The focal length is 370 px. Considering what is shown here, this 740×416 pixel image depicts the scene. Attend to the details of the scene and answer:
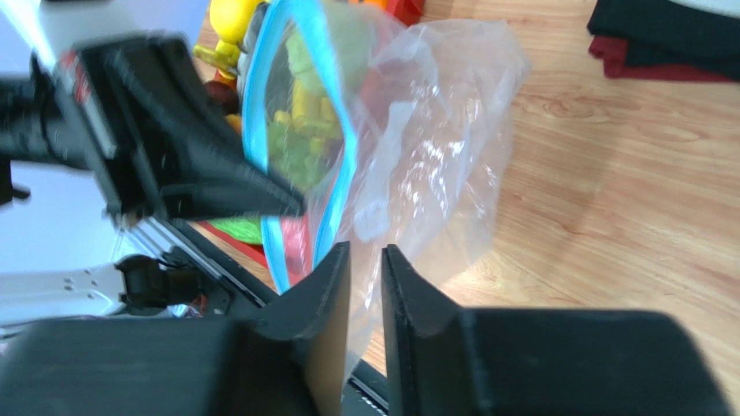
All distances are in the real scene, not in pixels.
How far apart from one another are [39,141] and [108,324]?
0.24 metres

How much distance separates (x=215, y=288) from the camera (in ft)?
2.09

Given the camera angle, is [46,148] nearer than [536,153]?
Yes

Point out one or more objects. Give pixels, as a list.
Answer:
- bag [434,164]

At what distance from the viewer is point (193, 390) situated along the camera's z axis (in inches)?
1.20

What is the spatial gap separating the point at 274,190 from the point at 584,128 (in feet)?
1.03

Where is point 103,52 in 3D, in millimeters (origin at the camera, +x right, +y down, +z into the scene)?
(-124, -73, 174)

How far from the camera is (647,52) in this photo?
1.054 feet

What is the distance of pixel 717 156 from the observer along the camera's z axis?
1.019ft

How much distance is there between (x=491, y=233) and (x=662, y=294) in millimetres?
155

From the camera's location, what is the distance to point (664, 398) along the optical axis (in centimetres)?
2.9

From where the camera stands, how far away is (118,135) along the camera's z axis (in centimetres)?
18.6

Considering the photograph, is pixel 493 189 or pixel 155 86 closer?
pixel 155 86

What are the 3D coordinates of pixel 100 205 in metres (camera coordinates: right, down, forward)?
(-0.572, -0.002, 0.798)

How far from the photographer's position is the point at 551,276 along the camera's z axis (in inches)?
14.57

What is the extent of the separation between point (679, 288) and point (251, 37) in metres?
0.50

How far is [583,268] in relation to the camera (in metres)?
0.36

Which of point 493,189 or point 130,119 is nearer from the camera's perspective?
point 130,119
